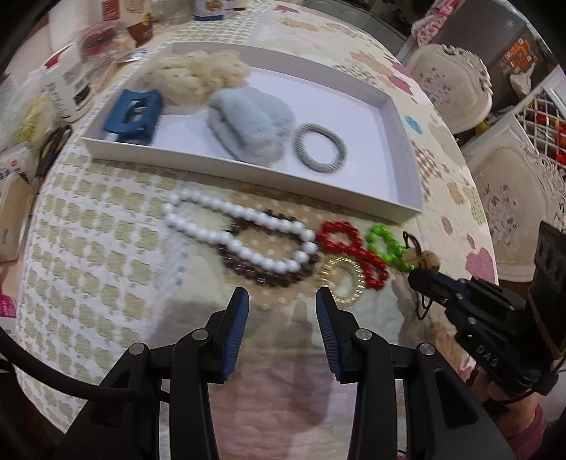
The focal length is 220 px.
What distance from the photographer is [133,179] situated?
0.501ft

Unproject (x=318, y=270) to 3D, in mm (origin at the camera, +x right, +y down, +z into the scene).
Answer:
(28, 26, 169)

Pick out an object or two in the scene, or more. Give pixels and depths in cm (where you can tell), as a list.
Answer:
- clear coil hair tie (341, 280)
- white bead bracelet (241, 232)
- cream scrunchie (198, 73): 16.6 cm
- grey hair tie (320, 148)
- green bead bracelet (386, 246)
- brown bead bracelet (269, 276)

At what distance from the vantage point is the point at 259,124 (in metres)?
0.15

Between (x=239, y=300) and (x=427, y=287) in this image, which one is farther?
(x=427, y=287)

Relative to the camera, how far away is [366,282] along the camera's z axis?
0.571 feet

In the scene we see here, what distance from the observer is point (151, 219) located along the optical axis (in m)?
0.15

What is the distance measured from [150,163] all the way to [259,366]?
7.33 inches

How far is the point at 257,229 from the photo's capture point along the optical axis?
0.552 ft

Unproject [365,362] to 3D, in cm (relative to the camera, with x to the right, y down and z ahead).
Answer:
(2.9, 4.4, 6.3)

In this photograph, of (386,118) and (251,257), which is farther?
(386,118)

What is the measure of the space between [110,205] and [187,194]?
74 millimetres

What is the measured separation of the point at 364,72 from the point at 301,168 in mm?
337

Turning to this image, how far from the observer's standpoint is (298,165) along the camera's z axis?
0.636 feet

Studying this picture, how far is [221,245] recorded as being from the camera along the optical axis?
15.1cm

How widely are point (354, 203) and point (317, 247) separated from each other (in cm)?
5.1

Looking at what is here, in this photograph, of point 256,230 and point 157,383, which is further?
point 256,230

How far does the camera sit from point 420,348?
2.52 inches
